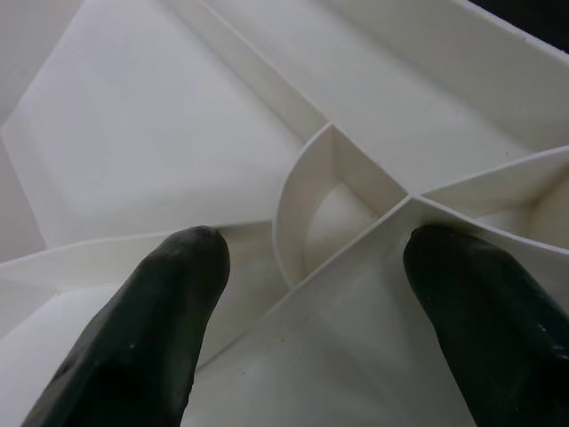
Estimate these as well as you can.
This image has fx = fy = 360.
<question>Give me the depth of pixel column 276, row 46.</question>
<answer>Roughly 6 inches from the viewpoint.</answer>
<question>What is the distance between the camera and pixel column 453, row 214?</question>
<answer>It's 3 inches away.</answer>
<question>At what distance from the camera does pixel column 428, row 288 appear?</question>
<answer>Depth: 3 inches.</answer>
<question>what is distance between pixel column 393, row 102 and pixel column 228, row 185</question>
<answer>I get 3 inches.</answer>
